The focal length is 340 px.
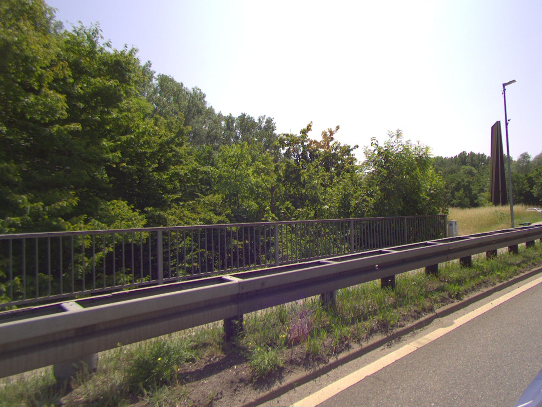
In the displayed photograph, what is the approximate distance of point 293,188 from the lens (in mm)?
15097

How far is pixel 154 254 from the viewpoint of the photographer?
10336 millimetres

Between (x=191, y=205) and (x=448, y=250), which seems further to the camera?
(x=191, y=205)

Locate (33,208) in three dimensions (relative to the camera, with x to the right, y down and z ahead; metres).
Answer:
(-4.11, 0.08, 6.02)

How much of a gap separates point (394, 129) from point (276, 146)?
17.6 feet

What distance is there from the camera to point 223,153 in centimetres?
1432

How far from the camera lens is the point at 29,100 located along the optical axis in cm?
579

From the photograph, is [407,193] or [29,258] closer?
[29,258]

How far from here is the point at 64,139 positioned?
833 cm

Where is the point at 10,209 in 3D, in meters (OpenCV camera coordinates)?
(-4.66, 0.10, 6.25)

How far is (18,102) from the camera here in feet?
18.9

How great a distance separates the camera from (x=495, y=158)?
4464 centimetres

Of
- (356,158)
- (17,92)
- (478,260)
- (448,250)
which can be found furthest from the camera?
(356,158)

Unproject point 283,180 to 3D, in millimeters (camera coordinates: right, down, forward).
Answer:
(608, -1002, 15389)

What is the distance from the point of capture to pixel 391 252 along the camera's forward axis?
9.52 m

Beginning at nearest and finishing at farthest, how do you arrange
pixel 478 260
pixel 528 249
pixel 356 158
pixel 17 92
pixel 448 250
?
pixel 448 250, pixel 17 92, pixel 478 260, pixel 528 249, pixel 356 158

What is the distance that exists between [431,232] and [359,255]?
2.78 meters

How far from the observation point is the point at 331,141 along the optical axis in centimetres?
1584

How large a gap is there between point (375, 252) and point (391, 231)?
876 millimetres

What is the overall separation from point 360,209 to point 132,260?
7.16 metres

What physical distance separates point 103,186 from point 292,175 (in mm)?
9400

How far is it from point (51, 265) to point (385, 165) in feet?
30.9

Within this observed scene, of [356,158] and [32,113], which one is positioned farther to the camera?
[356,158]
